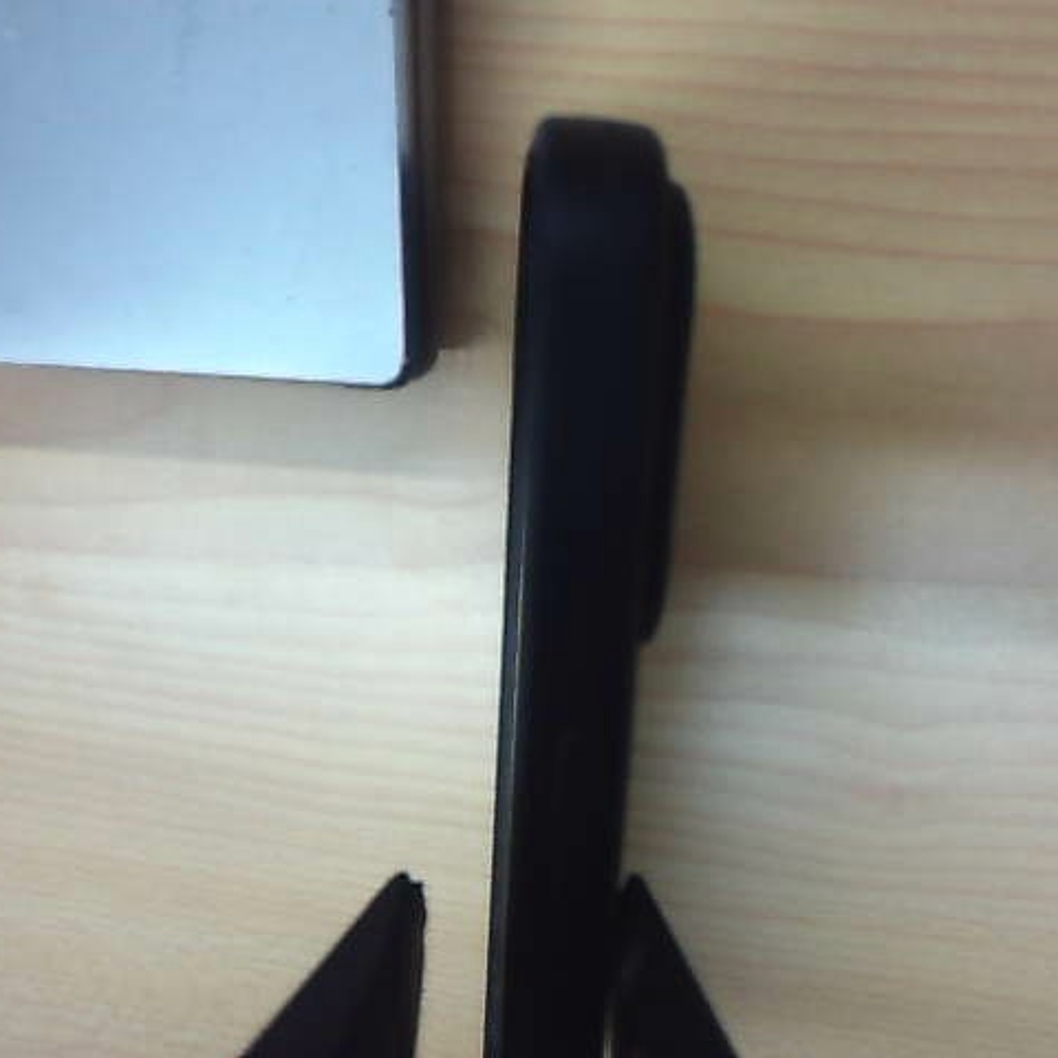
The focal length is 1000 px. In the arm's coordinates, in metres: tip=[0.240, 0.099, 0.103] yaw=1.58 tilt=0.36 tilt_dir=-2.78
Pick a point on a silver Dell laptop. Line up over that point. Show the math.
Silver Dell laptop: at (155, 186)
Going straight down, the gripper lands at: (522, 915)
Gap right in the picture ≈ -0.061 m
Gap up in the picture ≈ 0.072 m
Picture right, in the arm's axes = (cos(yaw), sin(yaw)) = (cos(1.58), sin(1.58)) = (-0.009, 1.000)
Picture up, in the arm's axes = (-sin(yaw), cos(yaw)) = (-1.000, -0.009)
Move = gap right * picture right + gap up * picture up = -0.061 * (-0.009, 1.000) + 0.072 * (-1.000, -0.009) = (-0.071, -0.062) m
New position = tip + move = (0.240, 0.099) + (-0.071, -0.062) = (0.169, 0.037) m
Length of the move = sqrt((-0.071)^2 + (-0.062)^2) = 0.094 m
Already lined up (within 0.02 m)? 0.094 >= 0.02, so no
